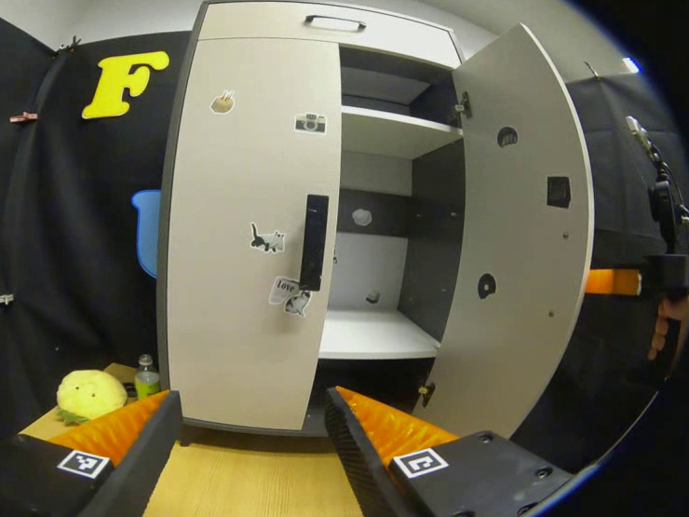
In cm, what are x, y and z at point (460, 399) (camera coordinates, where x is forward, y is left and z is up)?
(42.7, -21.5, -25.8)

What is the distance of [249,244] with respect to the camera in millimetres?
412

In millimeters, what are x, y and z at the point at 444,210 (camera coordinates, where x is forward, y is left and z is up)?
(599, -216, 108)

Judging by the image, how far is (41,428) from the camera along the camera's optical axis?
12.32 inches

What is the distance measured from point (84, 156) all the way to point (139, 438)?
0.977m

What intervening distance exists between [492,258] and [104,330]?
1050mm

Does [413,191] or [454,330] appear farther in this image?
[413,191]

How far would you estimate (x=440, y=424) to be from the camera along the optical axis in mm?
455

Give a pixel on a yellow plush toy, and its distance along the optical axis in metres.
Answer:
[91,395], 0.433 metres

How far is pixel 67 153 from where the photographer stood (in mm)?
570

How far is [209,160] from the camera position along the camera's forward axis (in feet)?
1.254

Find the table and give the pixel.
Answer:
[255, 512]

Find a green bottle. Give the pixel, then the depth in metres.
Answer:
[146, 374], 0.513 metres

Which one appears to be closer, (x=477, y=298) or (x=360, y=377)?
(x=477, y=298)

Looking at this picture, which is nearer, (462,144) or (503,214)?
(503,214)

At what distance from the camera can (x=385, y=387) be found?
666 millimetres

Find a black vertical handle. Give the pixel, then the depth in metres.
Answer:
[313, 240], 0.397 metres

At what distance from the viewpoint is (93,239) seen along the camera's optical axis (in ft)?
2.128

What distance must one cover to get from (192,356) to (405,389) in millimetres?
498

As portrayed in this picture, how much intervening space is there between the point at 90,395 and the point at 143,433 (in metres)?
0.666

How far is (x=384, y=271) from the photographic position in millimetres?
794
